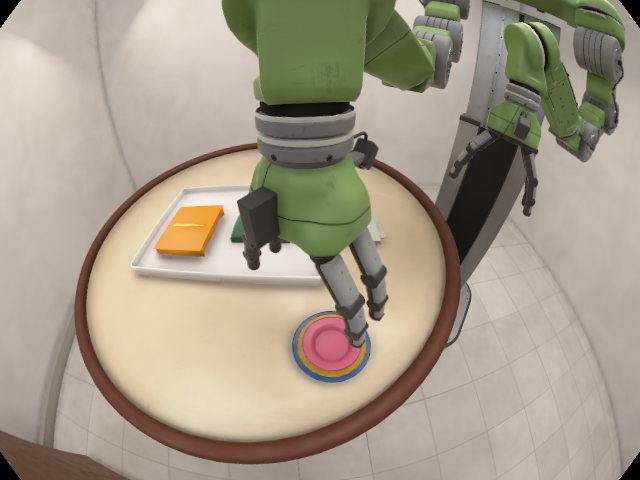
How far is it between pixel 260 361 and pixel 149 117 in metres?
2.148

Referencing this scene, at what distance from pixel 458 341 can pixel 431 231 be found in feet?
2.889

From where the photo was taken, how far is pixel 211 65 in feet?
4.110

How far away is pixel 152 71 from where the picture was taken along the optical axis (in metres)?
1.146

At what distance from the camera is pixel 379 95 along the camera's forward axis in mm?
1570

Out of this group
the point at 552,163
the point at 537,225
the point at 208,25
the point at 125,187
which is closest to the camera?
the point at 208,25

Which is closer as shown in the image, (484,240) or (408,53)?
(408,53)

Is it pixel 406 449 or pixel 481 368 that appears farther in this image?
pixel 481 368

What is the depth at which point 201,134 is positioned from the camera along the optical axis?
5.349 ft

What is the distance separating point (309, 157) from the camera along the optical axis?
11.4cm

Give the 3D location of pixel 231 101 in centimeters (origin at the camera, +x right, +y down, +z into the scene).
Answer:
(-69.1, -108.1, 148.9)

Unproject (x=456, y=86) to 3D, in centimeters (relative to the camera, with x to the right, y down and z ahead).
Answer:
(121.2, -136.3, 148.2)

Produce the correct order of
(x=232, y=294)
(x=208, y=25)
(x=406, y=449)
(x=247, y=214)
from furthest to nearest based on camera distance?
(x=208, y=25) → (x=406, y=449) → (x=232, y=294) → (x=247, y=214)

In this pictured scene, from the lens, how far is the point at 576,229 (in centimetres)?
103.2

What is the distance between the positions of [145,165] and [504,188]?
2.604 metres

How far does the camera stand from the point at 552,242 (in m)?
1.307

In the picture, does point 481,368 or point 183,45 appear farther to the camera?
point 183,45

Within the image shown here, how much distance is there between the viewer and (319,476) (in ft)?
1.920

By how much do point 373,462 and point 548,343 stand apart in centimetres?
136.6

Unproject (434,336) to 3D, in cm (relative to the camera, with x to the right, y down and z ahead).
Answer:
(19.3, 16.3, 33.4)

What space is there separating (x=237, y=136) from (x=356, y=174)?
1.901m

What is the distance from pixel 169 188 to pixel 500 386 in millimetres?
1810

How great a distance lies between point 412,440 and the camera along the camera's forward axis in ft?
2.238
